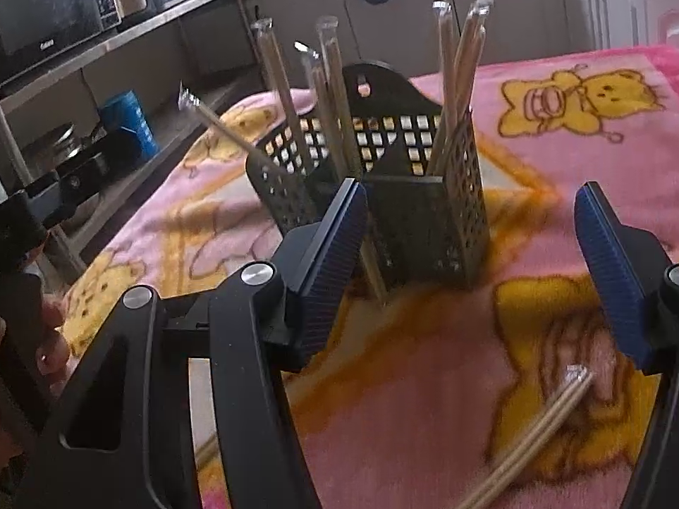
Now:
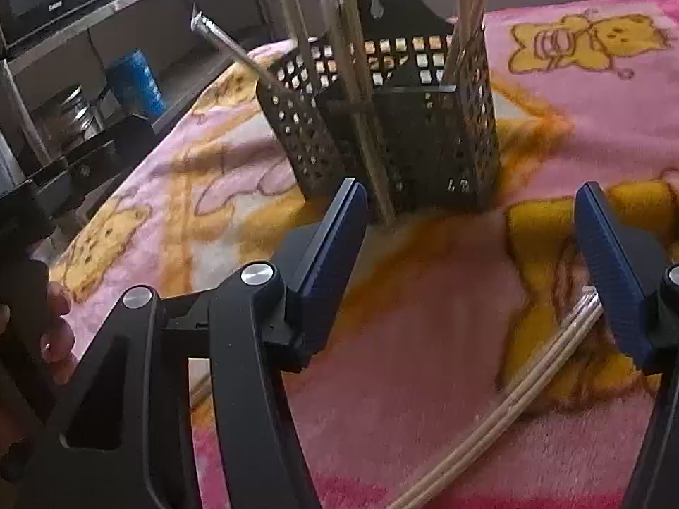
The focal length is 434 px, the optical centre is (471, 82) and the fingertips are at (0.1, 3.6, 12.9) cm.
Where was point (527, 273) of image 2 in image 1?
[515, 351]
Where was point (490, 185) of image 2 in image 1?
[479, 259]
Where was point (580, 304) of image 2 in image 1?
[566, 382]
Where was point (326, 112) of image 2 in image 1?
[315, 192]
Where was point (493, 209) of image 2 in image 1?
[482, 286]
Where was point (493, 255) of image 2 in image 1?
[482, 334]
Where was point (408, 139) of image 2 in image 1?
[397, 222]
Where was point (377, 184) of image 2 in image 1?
[367, 259]
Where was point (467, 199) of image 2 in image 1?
[457, 277]
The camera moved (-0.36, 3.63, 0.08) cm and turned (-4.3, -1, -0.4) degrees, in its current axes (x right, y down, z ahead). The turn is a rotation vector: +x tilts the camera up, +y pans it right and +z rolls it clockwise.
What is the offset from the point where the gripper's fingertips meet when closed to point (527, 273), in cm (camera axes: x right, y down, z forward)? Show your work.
Match in image 1: (515, 351)
Lens distortion: too large to triangulate
Estimated depth ~ 25.4 cm
Right of the camera ~ 3.6 cm
Down from the camera ~ 12.1 cm
Offset = (right, down, depth) - fingertips = (3.6, 12.1, 25.4) - (0.1, 3.6, 12.9) = (3.5, 8.5, 12.5) cm
Between the fingers? no
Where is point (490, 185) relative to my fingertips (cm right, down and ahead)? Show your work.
Match in image 1: (479, 259)
Lens distortion: too large to triangulate
Estimated depth ~ 32.7 cm
Right of the camera ~ 1.5 cm
Down from the camera ~ 7.9 cm
Offset = (right, down, depth) - fingertips = (1.5, 7.9, 32.7) - (0.1, 3.6, 12.9) = (1.4, 4.3, 19.8) cm
Between the fingers? no
